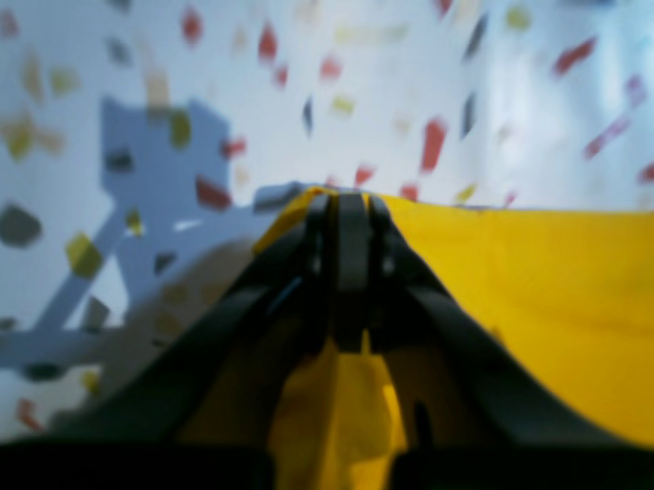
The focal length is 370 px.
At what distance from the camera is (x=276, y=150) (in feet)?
0.462

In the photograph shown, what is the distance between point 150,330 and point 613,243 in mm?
184

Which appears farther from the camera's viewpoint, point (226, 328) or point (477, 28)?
point (477, 28)

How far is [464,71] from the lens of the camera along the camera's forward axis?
0.483 feet

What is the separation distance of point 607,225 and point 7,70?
234 mm

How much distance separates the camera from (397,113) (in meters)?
0.145

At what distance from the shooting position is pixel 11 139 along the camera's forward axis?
13.3 cm

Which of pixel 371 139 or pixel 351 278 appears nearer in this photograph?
pixel 351 278

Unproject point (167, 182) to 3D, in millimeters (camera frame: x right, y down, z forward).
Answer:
(-58, -23, 137)

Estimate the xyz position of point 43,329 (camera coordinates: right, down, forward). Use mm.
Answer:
(-98, 29, 132)

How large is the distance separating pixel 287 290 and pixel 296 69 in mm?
96

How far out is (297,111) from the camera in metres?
0.142

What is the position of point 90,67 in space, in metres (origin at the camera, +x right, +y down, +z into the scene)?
(-0.084, -0.063, 0.135)

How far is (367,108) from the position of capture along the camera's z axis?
14.4cm

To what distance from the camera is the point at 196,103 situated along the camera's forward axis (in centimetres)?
13.9

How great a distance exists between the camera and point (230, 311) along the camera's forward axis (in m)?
0.075

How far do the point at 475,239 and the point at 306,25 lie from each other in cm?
10.5

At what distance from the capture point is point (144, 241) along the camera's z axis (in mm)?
136

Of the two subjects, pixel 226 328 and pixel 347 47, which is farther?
pixel 347 47

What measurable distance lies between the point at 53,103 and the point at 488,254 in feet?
0.551

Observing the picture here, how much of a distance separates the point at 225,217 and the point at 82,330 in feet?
0.208
